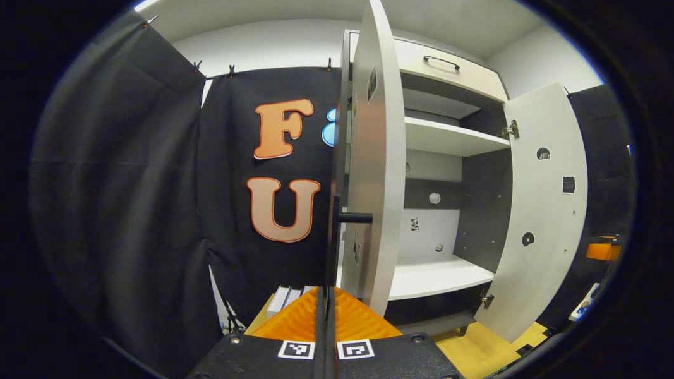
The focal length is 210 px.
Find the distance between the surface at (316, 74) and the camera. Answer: The camera is 0.710 metres from the surface at (316, 74).
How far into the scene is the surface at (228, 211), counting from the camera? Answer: About 0.722 metres.
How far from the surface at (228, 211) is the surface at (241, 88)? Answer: Best guess: 0.591 metres.
